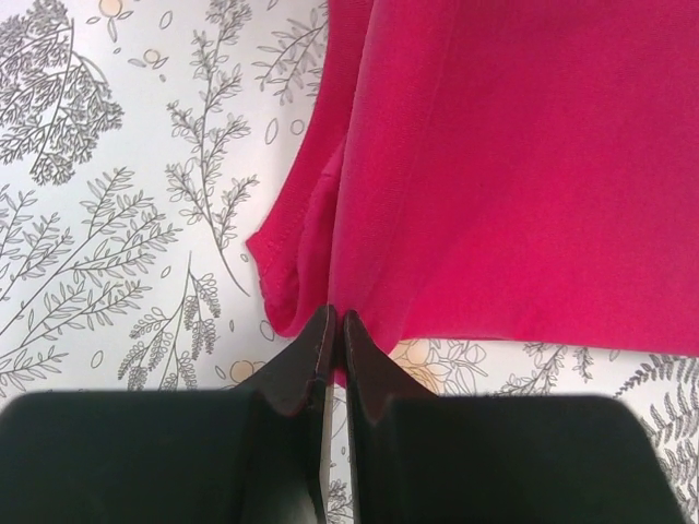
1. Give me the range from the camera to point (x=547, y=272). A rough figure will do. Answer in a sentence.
That's 19 centimeters.
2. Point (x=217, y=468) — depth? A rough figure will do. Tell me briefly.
Somewhere near 3 centimeters.
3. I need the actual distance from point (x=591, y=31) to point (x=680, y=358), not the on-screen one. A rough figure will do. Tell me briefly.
Just about 16 centimeters.
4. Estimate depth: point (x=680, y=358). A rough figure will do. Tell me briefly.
About 21 centimeters.
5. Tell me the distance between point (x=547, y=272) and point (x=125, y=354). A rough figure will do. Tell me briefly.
Around 19 centimeters.
